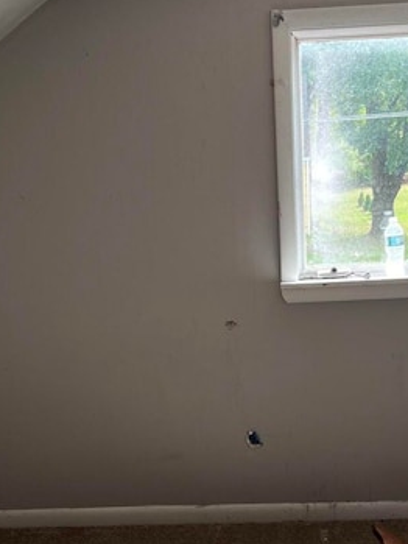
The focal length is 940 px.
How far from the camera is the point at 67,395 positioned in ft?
11.7

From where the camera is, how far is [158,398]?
3532mm

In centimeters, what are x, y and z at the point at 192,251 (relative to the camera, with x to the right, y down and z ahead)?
(-4, -7, 345)

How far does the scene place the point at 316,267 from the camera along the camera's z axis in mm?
3455

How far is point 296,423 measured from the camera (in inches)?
137

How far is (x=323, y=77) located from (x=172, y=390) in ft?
4.06

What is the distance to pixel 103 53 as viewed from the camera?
3.41 metres

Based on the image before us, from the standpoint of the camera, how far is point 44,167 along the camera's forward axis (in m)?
3.46

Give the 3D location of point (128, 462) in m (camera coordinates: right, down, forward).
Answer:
(-0.29, 0.73, 3.57)

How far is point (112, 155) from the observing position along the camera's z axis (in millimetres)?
3442

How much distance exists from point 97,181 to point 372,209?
99 cm

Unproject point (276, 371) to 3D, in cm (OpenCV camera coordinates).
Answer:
(27, 37, 346)

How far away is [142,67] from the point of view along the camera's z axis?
3.40m

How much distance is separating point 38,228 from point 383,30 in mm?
1382

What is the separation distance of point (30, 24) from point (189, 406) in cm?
143

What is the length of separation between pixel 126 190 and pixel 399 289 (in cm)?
103

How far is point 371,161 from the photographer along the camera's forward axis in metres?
3.39

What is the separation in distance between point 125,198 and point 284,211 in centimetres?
57
